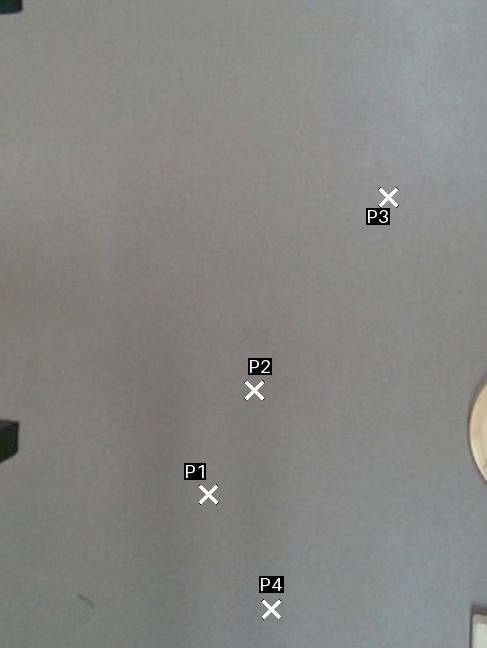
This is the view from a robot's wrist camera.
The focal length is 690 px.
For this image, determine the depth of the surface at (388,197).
61.1 cm

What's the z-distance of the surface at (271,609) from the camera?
65.6 cm

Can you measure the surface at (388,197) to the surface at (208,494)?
32.2 cm

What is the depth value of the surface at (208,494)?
65.9 cm

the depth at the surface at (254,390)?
64.5 cm

